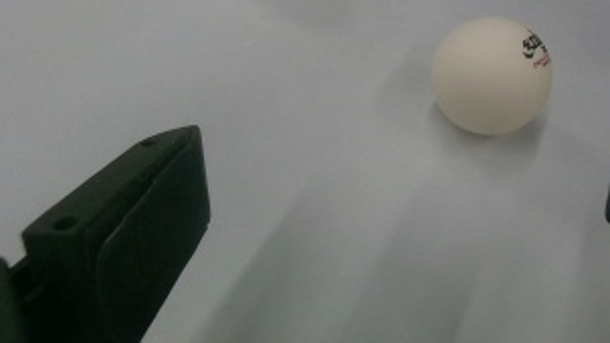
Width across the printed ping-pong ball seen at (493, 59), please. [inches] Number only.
1.4
